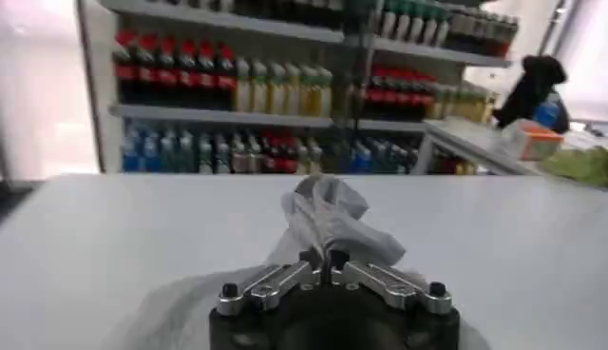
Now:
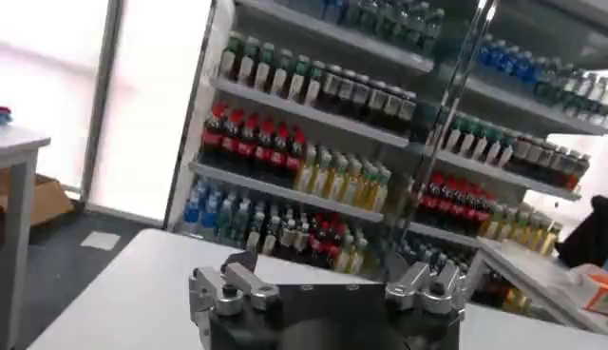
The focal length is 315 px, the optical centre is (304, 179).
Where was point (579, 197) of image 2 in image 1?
[512, 62]
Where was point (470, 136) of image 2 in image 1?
[405, 17]
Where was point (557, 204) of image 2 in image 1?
[493, 75]
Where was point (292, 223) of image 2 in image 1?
[241, 147]
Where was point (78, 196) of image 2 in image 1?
out of view
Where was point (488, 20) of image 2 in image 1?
out of view
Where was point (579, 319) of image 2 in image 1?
[517, 169]
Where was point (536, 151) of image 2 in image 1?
[470, 22]
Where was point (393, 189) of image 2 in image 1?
[336, 90]
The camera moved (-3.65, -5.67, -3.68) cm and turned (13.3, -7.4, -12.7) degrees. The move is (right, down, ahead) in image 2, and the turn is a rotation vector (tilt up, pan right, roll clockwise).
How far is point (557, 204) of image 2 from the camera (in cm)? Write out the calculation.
Same point in image 1: (493, 75)
Lens distortion: small
Without the rotation = (493, 75) rotated by (-13.3, 7.4, 12.7) degrees = (557, 196)
Shift in y = 196 − 204 = -8 px, too small to triangulate
Estimated depth ≈ 170.8 cm
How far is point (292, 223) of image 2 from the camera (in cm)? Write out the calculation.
Same point in image 1: (241, 147)
Lens distortion: small
Without the rotation = (241, 147) rotated by (-13.3, 7.4, 12.7) degrees = (283, 211)
Shift in y = 211 − 223 = -12 px
Pixels from centre = 211 − 179 = 32 px
Depth = (focal length × move down − pixels from centre × move ahead) ÷ shift = (315 × (-5.67) − 32 × (-3.68)) ÷ (-12) = (-1786.05 − (-117.76)) ÷ (-12) = -1668.29 ÷ (-12) = 139.0 cm
